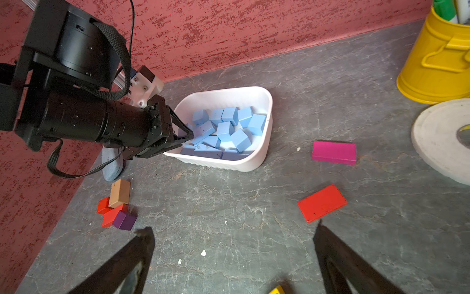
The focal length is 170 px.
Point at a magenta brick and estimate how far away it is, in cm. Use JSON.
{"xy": [335, 152], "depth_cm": 26.4}
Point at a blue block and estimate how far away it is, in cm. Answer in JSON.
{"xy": [258, 119], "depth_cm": 33.6}
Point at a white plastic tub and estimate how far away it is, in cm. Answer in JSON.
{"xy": [255, 97], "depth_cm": 35.2}
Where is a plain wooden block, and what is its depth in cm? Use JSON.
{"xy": [121, 186], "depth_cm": 41.1}
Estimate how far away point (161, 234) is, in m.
0.332
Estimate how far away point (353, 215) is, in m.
0.230
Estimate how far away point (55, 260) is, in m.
0.410
